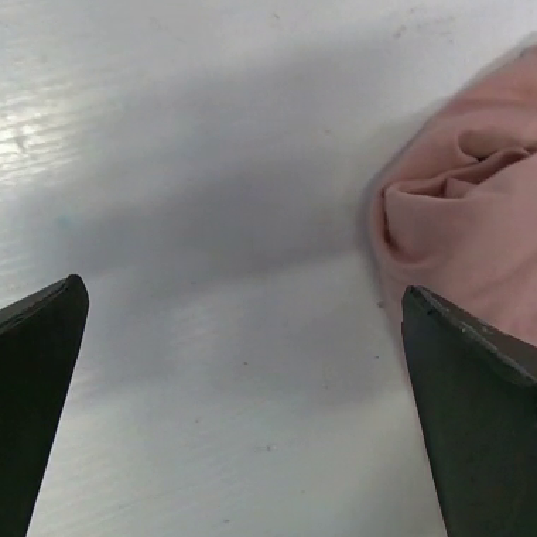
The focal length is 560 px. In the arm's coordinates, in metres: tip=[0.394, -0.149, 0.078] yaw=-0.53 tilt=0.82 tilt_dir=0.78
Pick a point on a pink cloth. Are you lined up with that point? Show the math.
Pink cloth: pixel (509, 212)
Going straight down, the gripper lands at: (205, 259)
Gap right in the image ≈ 0.110 m
Gap up in the image ≈ 0.019 m
Image right, in the arm's axes = (cos(yaw), sin(yaw)) = (cos(-0.53), sin(-0.53)) = (0.863, -0.506)
Image up, in the arm's axes = (-sin(yaw), cos(yaw)) = (0.506, 0.863)
Move = gap right * image right + gap up * image up = 0.110 * (0.863, -0.506) + 0.019 * (0.506, 0.863) = (0.105, -0.039) m
Goal = tip + move = (0.394, -0.149) + (0.105, -0.039) = (0.499, -0.188) m
Distance to move = sqrt(0.105^2 + (-0.039)^2) = 0.112 m
Lined up (within 0.02 m)? 0.112 >= 0.02, so no
